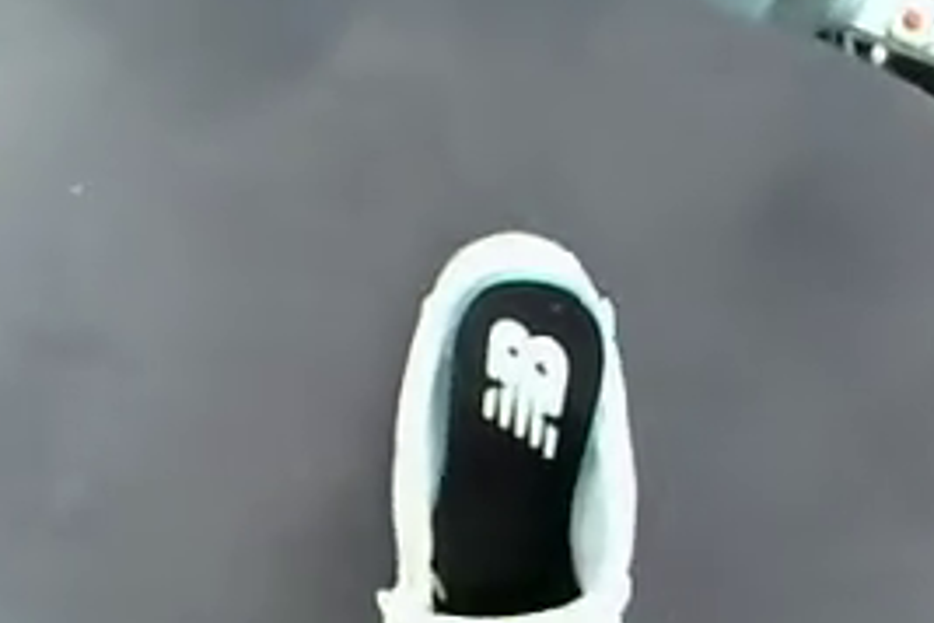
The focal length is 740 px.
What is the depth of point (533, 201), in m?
0.38
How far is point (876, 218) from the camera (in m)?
0.36
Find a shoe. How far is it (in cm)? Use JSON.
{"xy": [515, 453], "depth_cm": 29.7}
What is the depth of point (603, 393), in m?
0.27
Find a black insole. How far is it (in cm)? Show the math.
Pixel: (529, 344)
Endpoints: (444, 443), (584, 457)
Span in pixels = √((584 - 444)² + (457 - 443)²) = 141 px
True span ≈ 5.6 cm
Distance = focal length × true span / span in pixels = 740 × 5.6 / 141 = 29.4 cm
